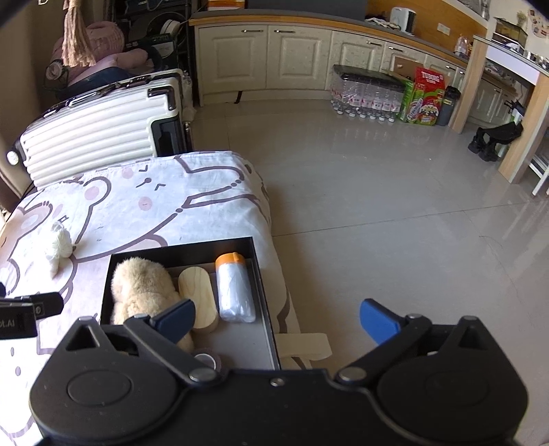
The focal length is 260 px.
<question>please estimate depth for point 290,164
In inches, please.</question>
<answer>34.4 in.</answer>
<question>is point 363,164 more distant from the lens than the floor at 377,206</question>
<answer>Yes.</answer>
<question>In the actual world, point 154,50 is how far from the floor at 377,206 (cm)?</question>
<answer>111.3 cm.</answer>
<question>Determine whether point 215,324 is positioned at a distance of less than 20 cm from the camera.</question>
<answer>No.</answer>
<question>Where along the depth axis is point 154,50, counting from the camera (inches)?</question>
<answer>31.0 in.</answer>
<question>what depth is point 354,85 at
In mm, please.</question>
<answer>1081 mm.</answer>
